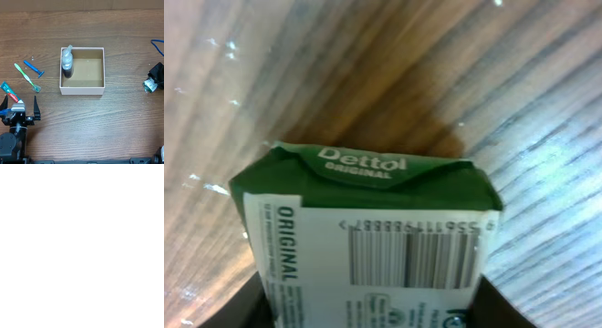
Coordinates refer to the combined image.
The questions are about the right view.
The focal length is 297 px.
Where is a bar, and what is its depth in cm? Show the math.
Pixel: (371, 229)
Endpoints: (249, 236), (493, 236)
Size in the image = 493 - 249 = 244 px
Physical size ~ 4.8 cm
Distance = focal length * physical size / size in the image = 297 * 4.8 / 244 = 5.8 cm
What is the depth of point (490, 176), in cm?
8.2
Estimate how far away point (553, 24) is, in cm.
6.4
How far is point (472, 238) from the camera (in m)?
0.056
